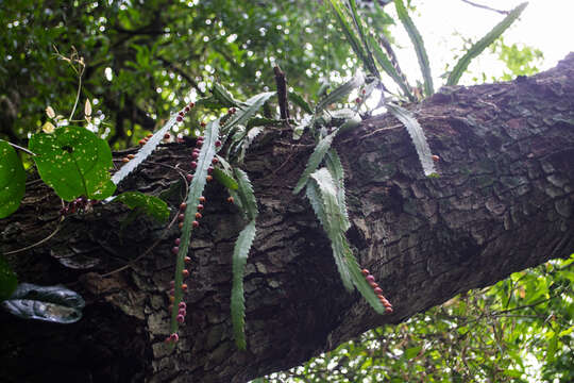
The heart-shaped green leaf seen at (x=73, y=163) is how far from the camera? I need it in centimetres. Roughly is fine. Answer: around 82 centimetres
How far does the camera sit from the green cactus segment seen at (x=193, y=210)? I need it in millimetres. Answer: around 884 millimetres
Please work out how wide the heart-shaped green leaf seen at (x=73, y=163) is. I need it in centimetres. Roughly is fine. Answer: around 9 centimetres
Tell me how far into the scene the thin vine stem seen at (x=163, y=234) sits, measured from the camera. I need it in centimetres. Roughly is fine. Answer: around 89 centimetres
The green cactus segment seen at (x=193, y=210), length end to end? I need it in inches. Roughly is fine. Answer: around 12 inches
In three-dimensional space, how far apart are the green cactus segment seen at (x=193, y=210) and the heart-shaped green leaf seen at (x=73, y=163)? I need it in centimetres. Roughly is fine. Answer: around 16 centimetres
